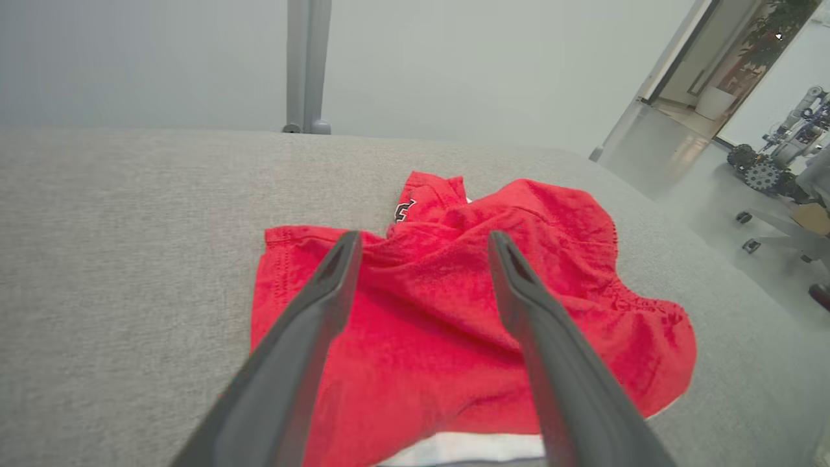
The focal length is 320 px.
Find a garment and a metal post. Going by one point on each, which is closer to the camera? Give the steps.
Garment: pixel (454, 311), depth ≈ 17.6 cm
Metal post: pixel (305, 65), depth ≈ 56.2 cm
Compare the depths: 17.6 < 56.2
Closer to the camera: garment
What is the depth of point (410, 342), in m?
0.174
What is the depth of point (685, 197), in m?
1.625
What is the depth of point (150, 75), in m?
0.463
